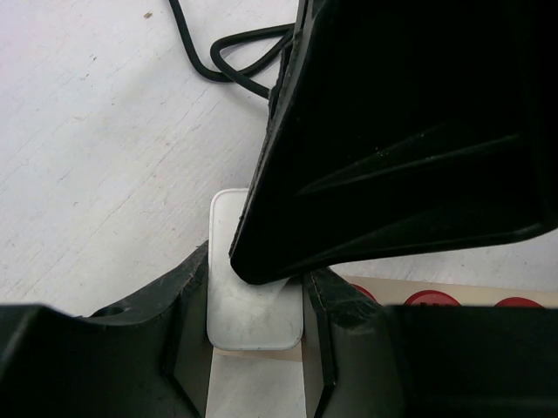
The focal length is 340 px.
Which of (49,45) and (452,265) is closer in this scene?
(452,265)

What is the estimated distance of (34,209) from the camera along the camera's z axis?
227 mm

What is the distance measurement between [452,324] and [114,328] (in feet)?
0.14

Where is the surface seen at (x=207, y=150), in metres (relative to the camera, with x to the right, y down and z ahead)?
(-0.045, -0.043, 0.238)

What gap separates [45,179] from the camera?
0.764 ft

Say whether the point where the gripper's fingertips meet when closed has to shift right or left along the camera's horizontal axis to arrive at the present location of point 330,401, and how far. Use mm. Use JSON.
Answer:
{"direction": "right", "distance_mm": 18}

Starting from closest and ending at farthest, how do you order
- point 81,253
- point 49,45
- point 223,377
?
point 223,377, point 81,253, point 49,45

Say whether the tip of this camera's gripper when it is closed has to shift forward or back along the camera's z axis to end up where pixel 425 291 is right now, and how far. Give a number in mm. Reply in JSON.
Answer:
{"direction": "forward", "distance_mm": 31}

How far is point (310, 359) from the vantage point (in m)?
0.09

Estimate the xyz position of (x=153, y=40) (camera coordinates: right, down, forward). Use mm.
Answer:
(-93, -135, 266)

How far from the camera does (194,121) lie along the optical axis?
0.802 ft

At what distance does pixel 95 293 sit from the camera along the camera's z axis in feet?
0.69

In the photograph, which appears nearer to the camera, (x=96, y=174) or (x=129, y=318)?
(x=129, y=318)

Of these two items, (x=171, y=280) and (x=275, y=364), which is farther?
(x=275, y=364)

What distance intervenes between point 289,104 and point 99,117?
225 mm

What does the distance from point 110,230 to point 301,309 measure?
161 millimetres

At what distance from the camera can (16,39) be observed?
26.8cm

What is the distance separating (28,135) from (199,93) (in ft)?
0.41

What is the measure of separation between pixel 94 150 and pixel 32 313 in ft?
0.76

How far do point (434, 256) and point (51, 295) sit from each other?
0.24 meters

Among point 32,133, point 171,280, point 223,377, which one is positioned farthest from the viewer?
point 32,133

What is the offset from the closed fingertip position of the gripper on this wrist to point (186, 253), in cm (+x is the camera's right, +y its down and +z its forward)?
(-4.9, 1.0, 6.7)

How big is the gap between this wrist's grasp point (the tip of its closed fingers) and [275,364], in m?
0.09

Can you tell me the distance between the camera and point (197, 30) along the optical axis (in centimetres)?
26.8

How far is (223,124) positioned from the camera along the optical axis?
0.797 ft

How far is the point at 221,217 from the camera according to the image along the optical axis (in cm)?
11.9

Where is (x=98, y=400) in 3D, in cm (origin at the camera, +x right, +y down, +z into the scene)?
(-2.6, 2.8, 5.1)
